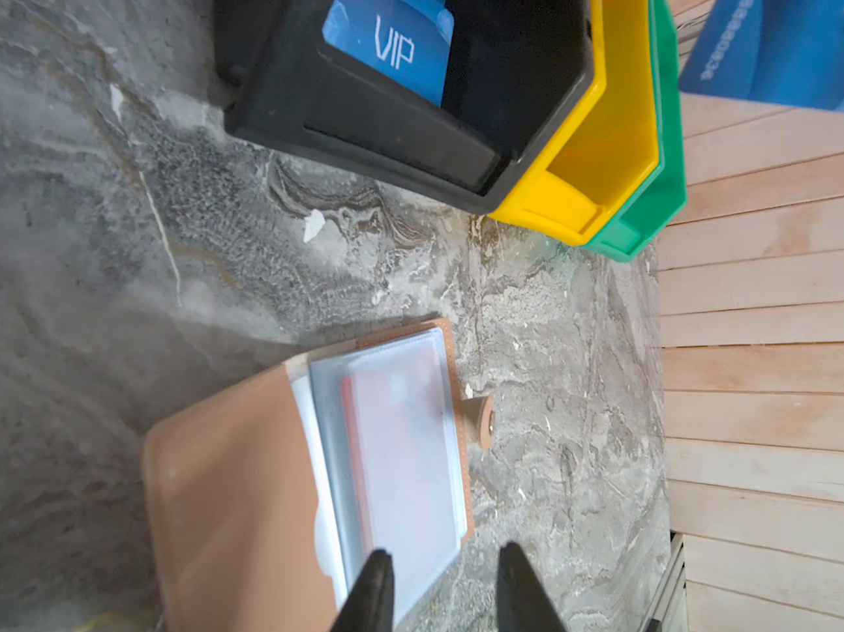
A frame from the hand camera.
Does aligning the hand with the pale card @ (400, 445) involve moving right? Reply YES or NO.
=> NO
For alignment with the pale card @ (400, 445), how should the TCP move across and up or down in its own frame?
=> 15 millimeters to the left / 29 millimeters down
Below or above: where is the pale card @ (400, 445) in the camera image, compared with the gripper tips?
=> above
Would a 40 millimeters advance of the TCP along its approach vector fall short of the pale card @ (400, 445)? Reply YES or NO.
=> YES
